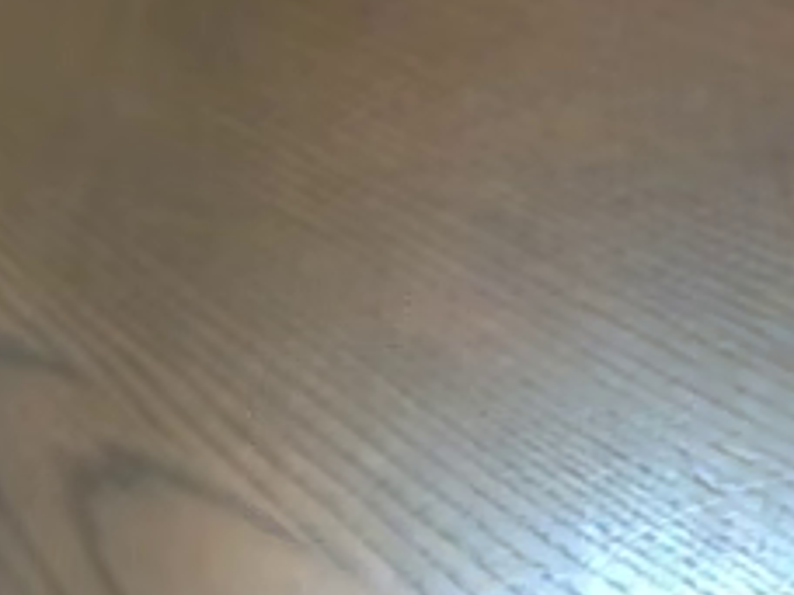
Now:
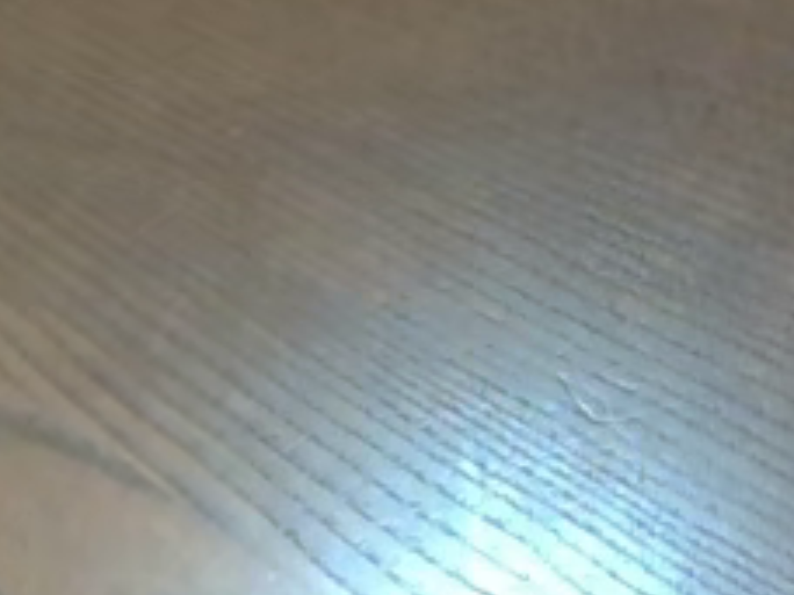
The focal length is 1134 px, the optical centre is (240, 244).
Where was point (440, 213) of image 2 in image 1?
[563, 284]
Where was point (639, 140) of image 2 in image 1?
[756, 217]
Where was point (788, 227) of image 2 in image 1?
out of view
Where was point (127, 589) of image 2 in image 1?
out of view
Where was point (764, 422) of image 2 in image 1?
out of view
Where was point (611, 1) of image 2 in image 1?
[728, 82]
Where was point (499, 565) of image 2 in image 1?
out of view
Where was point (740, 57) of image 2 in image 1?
out of view
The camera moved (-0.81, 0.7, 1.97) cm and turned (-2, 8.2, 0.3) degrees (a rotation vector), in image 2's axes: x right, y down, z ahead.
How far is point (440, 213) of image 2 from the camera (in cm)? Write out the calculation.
Same point in image 1: (563, 284)
Lens distortion: small
Corrected for the turn = (563, 284) rotated by (2, -8.2, -0.3) degrees = (393, 243)
Disparity in x = 393 − 440 = -47 px
Pixels from centre = 393 − 240 = 153 px
Depth = (focal length × move right − pixels from centre × move ahead) ÷ disparity = (1134 × (-0.81) − 153 × 1.97) ÷ (-47) = (-918.54 − 301.41) ÷ (-47) = -1219.95 ÷ (-47) = 26.0 cm
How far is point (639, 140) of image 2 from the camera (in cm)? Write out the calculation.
Same point in image 1: (756, 217)
Lens distortion: small
Corrected for the turn = (756, 217) rotated by (2, -8.2, -0.3) degrees = (571, 178)
Disparity in x = 571 − 639 = -68 px
Pixels from centre = 571 − 240 = 331 px
Depth = (focal length × move right − pixels from centre × move ahead) ÷ disparity = (1134 × (-0.81) − 331 × 1.97) ÷ (-68) = (-918.54 − 652.07) ÷ (-68) = -1570.61 ÷ (-68) = 23.1 cm
